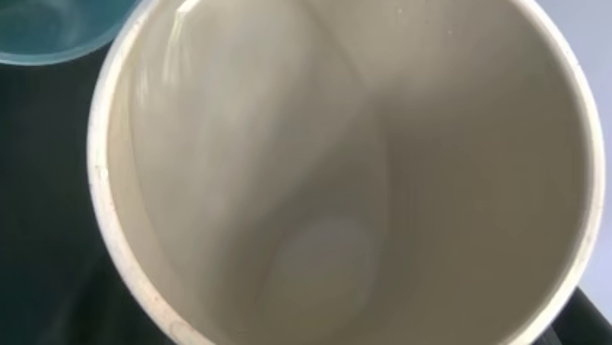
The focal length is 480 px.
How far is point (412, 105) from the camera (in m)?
0.114
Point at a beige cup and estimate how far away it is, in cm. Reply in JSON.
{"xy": [343, 171], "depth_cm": 12.9}
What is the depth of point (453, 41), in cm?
9.8
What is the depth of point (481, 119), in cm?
10.1
